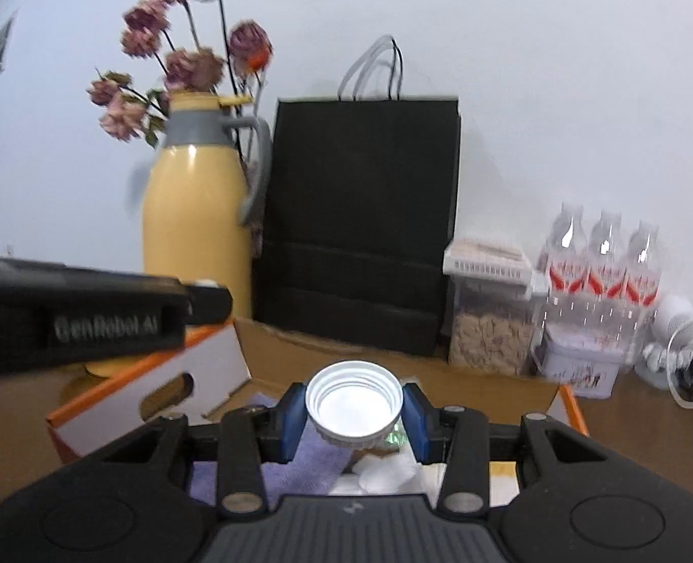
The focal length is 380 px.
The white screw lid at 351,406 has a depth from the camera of 0.13 m.
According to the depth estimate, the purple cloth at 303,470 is 0.21 m from the camera.
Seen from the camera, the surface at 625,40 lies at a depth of 0.36 m.
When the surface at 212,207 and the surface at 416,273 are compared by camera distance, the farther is the surface at 416,273.
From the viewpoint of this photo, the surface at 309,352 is 0.35 m away.
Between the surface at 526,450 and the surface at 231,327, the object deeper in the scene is the surface at 231,327.
